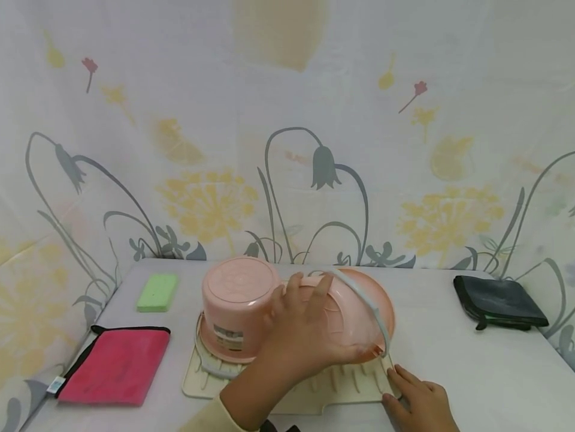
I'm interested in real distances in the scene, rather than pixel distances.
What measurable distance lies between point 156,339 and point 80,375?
0.131 meters

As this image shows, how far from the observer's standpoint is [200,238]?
0.754 m

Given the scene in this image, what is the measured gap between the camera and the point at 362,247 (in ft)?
2.597

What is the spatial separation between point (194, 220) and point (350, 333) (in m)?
0.466

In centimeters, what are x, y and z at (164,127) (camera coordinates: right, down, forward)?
(-24.2, -19.3, 56.3)

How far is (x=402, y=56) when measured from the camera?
49.8 cm

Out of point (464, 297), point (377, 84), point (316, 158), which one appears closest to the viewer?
point (377, 84)

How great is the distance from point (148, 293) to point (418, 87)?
29.23 inches

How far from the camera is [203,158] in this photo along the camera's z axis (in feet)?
1.997

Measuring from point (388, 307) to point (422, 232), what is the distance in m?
0.301

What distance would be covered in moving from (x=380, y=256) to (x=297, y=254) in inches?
9.07

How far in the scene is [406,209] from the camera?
0.698 meters

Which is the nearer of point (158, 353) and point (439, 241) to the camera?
point (158, 353)

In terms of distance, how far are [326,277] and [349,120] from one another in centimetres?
33.7

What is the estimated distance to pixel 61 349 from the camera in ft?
1.659

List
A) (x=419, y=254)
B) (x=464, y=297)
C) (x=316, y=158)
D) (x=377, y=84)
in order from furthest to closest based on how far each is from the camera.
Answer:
1. (x=419, y=254)
2. (x=464, y=297)
3. (x=316, y=158)
4. (x=377, y=84)

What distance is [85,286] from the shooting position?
56.5 cm

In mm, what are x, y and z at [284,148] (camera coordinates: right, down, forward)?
(-7, -154, 601)

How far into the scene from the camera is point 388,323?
518mm

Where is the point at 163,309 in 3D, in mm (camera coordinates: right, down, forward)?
(-286, 239, 661)

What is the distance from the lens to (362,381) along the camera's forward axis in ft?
1.775

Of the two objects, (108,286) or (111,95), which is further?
(108,286)

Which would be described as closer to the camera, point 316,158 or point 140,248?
point 316,158
